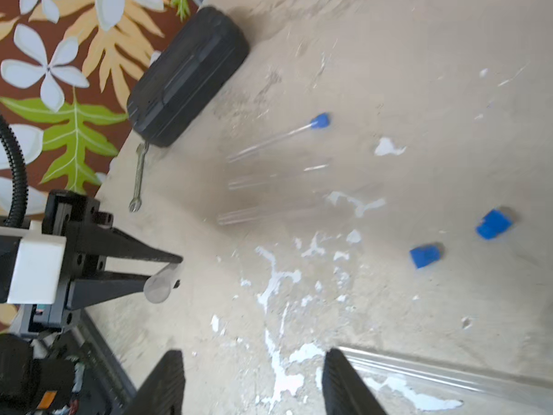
Which one is closer up, pixel (x=330, y=165) or pixel (x=333, y=286)?
=> Pixel (x=333, y=286).
depth of pixel (x=34, y=321)
=> ~20.8cm.
Tell me which of pixel (x=2, y=107) and pixel (x=447, y=20) is more distant from the lens.
=> Pixel (x=2, y=107).
Estimate the camera's range to pixel (x=125, y=60).
=> ~66.8cm.
What's the distance to pixel (x=529, y=389) from the camera position?
=> ~23.0cm.
In three-dimensional space, how far apart are pixel (x=333, y=286) and pixel (x=2, y=107)?
=> ~65.3cm.
